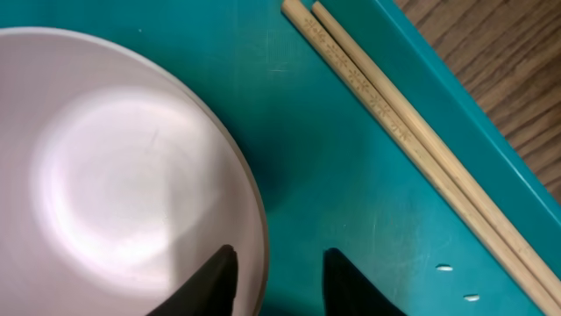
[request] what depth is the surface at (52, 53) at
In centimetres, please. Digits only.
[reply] 9.2
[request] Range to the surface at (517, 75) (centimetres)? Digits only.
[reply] 11.6
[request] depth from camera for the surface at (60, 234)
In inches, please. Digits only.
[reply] 4.8
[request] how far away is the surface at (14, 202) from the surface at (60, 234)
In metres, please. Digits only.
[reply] 0.021
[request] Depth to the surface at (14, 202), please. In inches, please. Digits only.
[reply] 4.6
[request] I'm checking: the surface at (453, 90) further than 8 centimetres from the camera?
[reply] Yep
